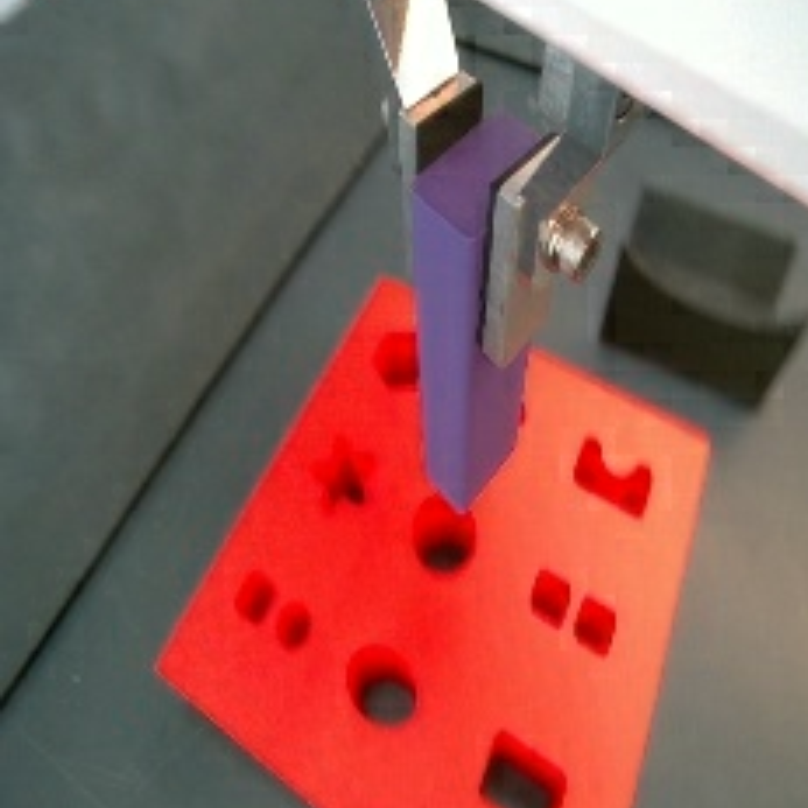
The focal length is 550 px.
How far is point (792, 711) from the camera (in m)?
0.30
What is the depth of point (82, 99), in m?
0.35
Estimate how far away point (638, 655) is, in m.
0.27
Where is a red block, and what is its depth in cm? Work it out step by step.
Location: (519, 638)
Opposite edges: (249, 500), (655, 697)
Apparent span = sqrt((655 - 249)^2 + (697 - 500)^2) = 451 px
True span: about 22.9 cm
Depth = focal length * true span / apparent span = 550 * 22.9 / 451 = 27.9 cm
